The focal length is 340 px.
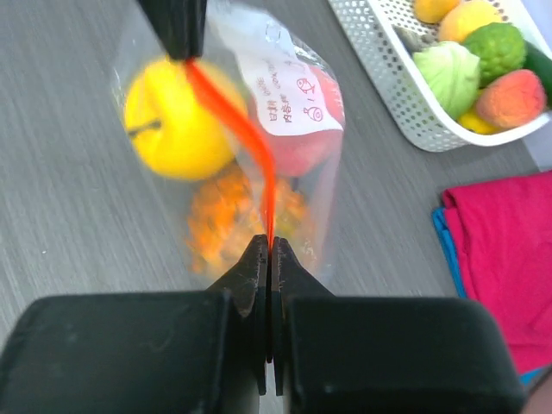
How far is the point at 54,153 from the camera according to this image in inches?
12.75

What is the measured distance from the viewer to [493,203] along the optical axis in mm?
417

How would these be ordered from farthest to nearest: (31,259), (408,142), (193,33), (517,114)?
(408,142), (517,114), (31,259), (193,33)

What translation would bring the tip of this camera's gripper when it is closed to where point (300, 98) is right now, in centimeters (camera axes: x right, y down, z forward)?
(1.7, -8.2, 5.2)

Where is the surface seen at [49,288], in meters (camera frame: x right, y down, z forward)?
(-0.200, 0.072, 0.294)

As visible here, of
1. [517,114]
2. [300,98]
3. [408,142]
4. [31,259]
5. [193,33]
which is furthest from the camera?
[408,142]

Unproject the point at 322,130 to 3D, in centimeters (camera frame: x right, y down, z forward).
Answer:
(2.7, -4.6, 20.5)

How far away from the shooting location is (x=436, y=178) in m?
0.449

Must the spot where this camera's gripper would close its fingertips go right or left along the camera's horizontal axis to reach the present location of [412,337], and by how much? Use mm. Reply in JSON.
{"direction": "right", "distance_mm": 16}

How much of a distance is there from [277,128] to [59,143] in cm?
25.2

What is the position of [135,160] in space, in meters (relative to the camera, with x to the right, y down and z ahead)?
(-0.144, -0.047, 0.344)

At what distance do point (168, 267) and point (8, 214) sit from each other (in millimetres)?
149

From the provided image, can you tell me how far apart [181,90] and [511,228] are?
0.420 meters

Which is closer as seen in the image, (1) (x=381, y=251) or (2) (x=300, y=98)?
(2) (x=300, y=98)

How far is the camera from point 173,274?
1.069 ft

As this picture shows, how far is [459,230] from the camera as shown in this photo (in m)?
0.405

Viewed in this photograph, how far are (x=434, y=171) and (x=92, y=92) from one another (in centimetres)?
42.1

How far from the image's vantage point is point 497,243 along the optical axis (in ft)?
1.336

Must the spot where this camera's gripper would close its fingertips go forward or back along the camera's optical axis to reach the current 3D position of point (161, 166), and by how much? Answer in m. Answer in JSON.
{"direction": "forward", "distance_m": 0.067}

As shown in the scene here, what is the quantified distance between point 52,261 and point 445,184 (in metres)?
0.460

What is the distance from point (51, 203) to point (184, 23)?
249 millimetres

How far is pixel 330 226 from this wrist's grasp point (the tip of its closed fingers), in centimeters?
24.6

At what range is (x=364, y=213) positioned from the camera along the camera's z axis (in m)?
0.404

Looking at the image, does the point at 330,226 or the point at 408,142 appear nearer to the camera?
the point at 330,226

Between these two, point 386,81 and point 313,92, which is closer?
point 313,92

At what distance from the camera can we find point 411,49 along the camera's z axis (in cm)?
43.6

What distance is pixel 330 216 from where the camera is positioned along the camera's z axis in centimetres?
38.9
